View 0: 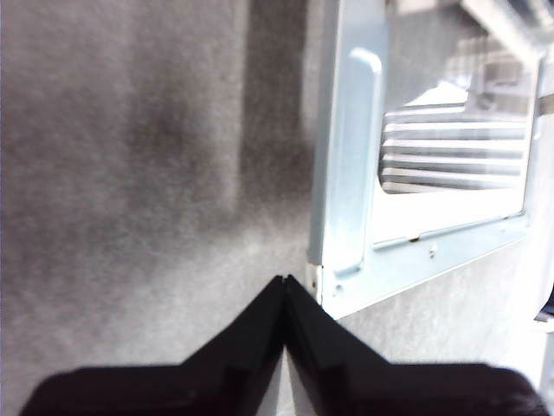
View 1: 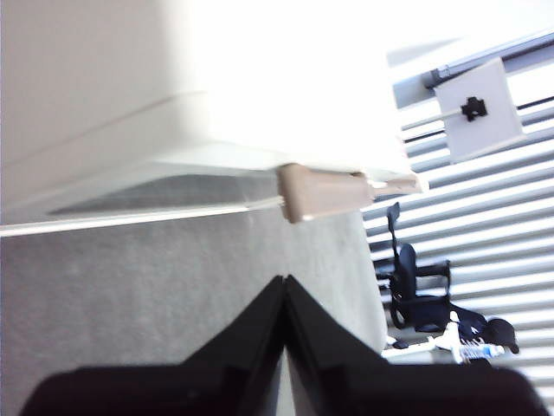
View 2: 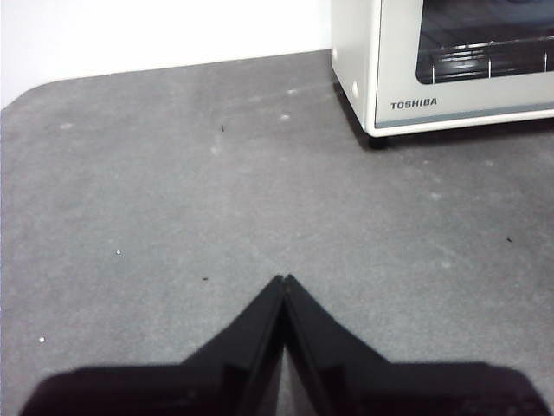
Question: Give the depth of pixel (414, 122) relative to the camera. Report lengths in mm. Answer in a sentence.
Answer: Pixel (414, 122) lies at roughly 361 mm from the camera.

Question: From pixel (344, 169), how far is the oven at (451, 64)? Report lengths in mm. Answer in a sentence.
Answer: Taking depth into account, pixel (344, 169) and the oven at (451, 64) are 125 mm apart.

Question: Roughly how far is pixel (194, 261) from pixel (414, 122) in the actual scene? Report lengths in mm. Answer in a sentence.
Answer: The distance of pixel (194, 261) from pixel (414, 122) is about 231 mm.

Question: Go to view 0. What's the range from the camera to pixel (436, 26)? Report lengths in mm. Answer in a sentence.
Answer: The estimated depth of pixel (436, 26) from the camera is 257 mm.

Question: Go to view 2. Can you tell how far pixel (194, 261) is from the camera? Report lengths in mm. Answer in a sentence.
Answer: Pixel (194, 261) appears at a camera distance of 291 mm.

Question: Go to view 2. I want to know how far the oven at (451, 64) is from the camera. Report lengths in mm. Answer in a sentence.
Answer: As far as I can tell, the oven at (451, 64) is 333 mm from the camera.

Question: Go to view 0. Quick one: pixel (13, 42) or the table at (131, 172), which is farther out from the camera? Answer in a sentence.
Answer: Depth comparison of the table at (131, 172) and pixel (13, 42): the farther is the table at (131, 172).

